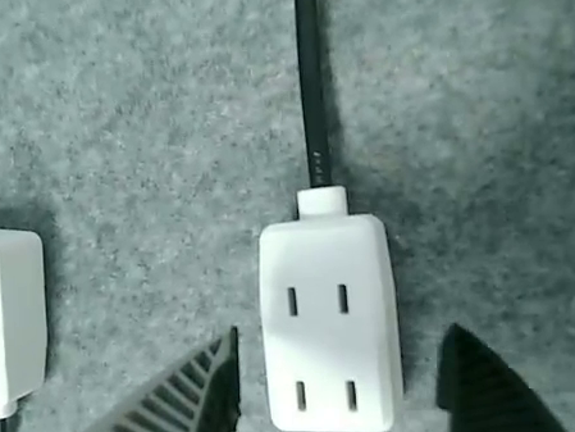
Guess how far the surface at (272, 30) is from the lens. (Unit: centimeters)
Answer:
17 cm
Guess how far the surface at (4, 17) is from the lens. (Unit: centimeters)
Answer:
20 cm
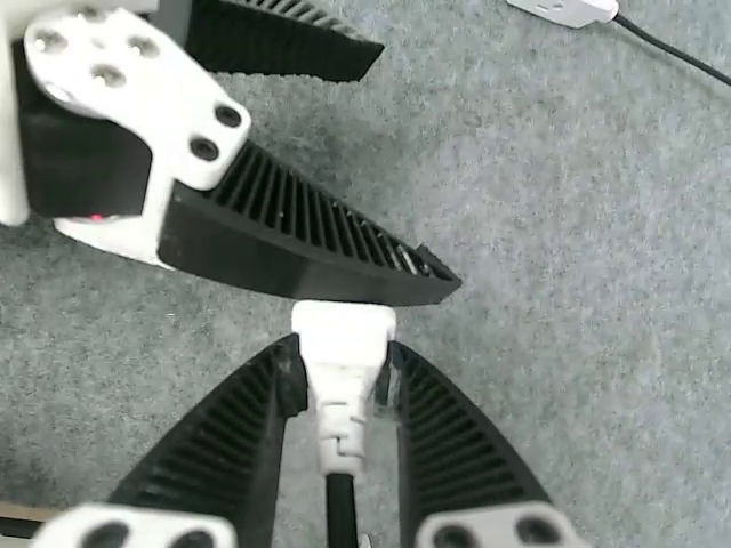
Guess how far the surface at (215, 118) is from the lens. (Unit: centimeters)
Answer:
10 cm
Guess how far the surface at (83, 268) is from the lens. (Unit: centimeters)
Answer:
24 cm
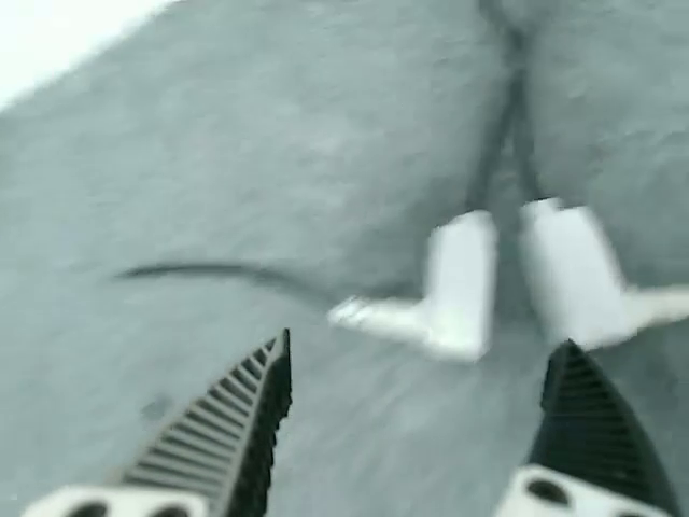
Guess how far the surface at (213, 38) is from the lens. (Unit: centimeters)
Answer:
26 cm
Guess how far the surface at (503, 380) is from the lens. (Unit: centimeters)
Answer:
20 cm
